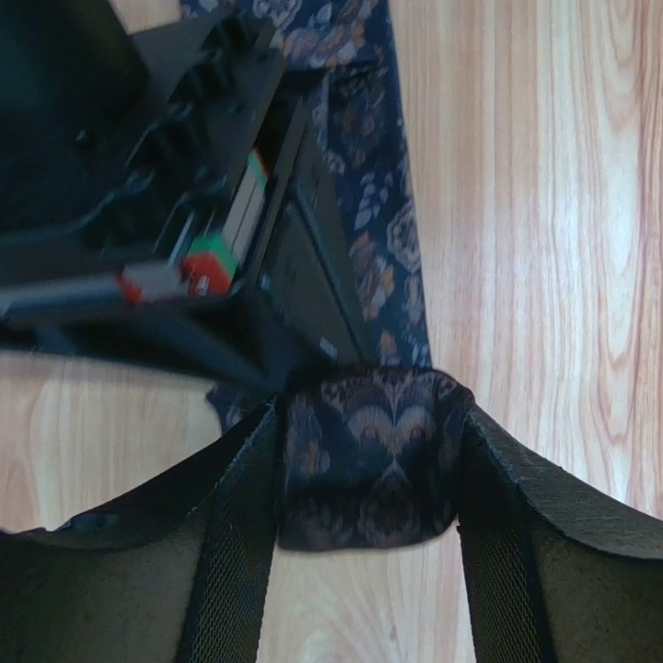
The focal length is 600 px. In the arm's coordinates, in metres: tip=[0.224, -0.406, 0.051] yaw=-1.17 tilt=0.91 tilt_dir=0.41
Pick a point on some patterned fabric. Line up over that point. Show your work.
Patterned fabric: pixel (374, 424)
Where the gripper would land: (369, 413)
Gap right in the picture ≈ 0.002 m
Gap up in the picture ≈ -0.001 m
Picture right, in the arm's axes = (cos(yaw), sin(yaw)) = (cos(-1.17), sin(-1.17)) = (0.390, -0.921)
Picture up, in the arm's axes = (-sin(yaw), cos(yaw)) = (0.921, 0.390)
Move = gap right × picture right + gap up × picture up = 0.002 × (0.390, -0.921) + (-0.001) × (0.921, 0.390) = (0.000, -0.002) m
Goal = tip + move = (0.224, -0.406) + (0.000, -0.002) = (0.224, -0.408) m
Distance to move = √(0.000² + (-0.002)²) = 0.002 m
Lined up already (within 0.02 m)? 0.002 < 0.02, so yes
